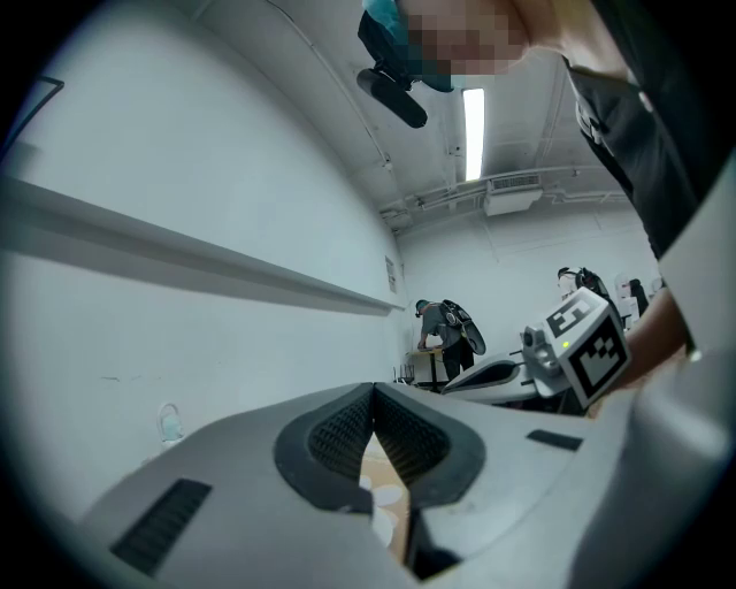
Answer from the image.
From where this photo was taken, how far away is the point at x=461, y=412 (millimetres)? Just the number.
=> 64
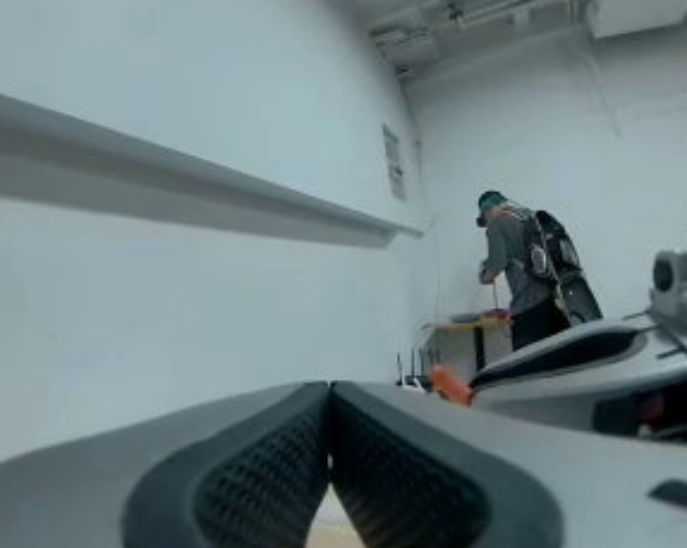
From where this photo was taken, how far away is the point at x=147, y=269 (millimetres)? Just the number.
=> 882
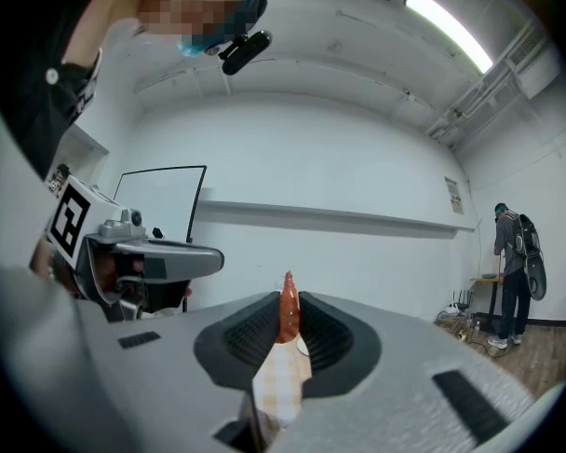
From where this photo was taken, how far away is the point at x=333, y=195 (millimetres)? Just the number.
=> 1116
